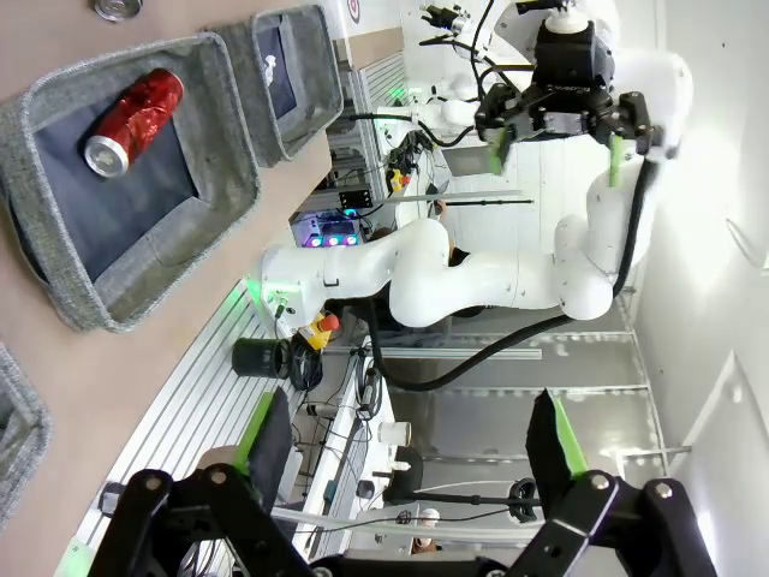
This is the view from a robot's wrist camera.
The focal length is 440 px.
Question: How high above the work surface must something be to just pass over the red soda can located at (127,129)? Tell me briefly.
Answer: Its top is 0.055 meters up.

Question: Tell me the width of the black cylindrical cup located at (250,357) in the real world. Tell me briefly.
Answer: 0.072 meters

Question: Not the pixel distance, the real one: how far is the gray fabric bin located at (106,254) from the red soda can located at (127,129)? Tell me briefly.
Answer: I get 0.124 meters.

